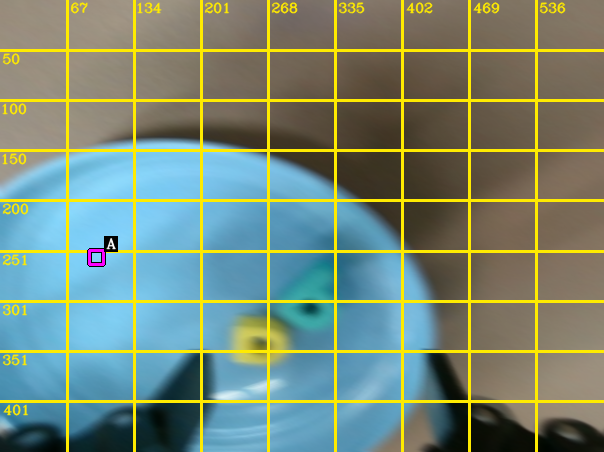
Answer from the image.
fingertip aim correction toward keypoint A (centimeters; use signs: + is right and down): -10, -4
